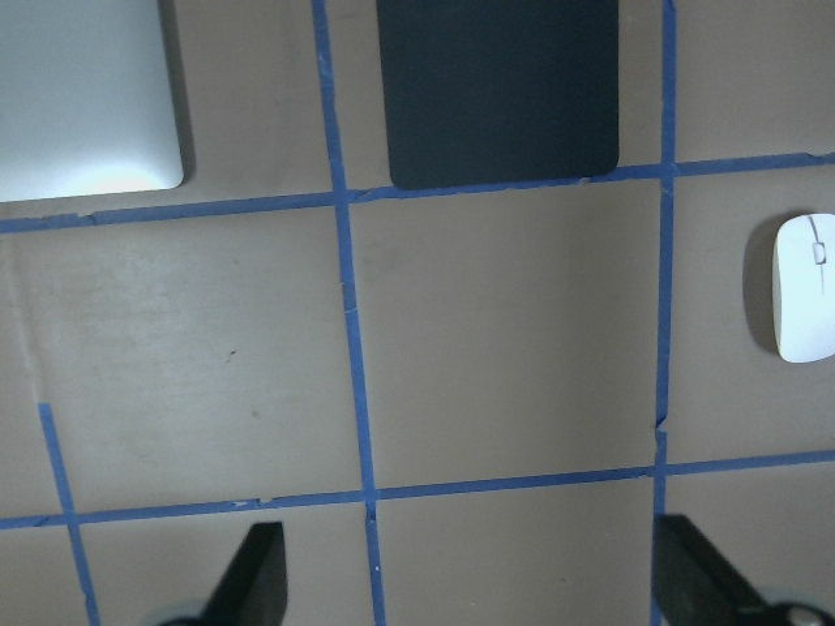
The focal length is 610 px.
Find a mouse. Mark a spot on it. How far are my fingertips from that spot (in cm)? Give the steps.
Where the fingertips would meet: at (464, 531), depth ≈ 16.0 cm
Mouse: at (804, 247), depth ≈ 43.5 cm
Forward = object depth - fingertip depth = 43.5 - 16.0 = 27.5 cm
Right of the fingertips ≈ 26.5 cm
Down from the fingertips ≈ -10.5 cm
Distance = √(forward² + right² + down²) = √(27.5² + 26.5² + (-10.5)²) = 39.6 cm
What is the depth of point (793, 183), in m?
0.444
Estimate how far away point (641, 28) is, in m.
0.417
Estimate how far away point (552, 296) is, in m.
0.461
